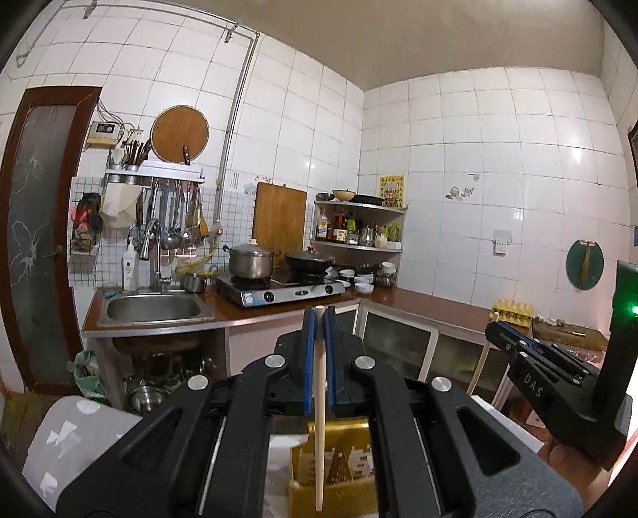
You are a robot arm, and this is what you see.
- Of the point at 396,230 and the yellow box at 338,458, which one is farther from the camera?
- the point at 396,230
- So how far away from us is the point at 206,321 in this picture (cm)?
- 90.1 cm
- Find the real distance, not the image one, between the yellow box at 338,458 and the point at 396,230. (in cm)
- 188.6 cm
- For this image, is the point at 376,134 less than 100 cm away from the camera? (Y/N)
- N
